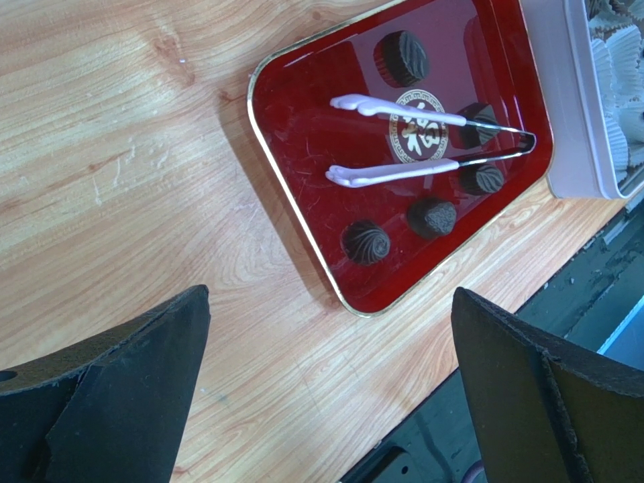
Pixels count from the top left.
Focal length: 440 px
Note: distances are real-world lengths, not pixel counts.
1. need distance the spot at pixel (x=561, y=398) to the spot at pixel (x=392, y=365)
Straight-line distance, the spot at pixel (x=561, y=398) to the spot at pixel (x=392, y=365): 0.247 meters.
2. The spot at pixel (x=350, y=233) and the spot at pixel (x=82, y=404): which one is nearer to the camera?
Between the spot at pixel (x=350, y=233) and the spot at pixel (x=82, y=404), the one closer to the camera is the spot at pixel (x=82, y=404).
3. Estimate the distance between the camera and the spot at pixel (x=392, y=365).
The estimated depth of the spot at pixel (x=392, y=365) from the camera is 0.316 meters.
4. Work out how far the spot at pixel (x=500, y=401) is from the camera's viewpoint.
The camera sees the spot at pixel (x=500, y=401) at a depth of 0.104 meters.
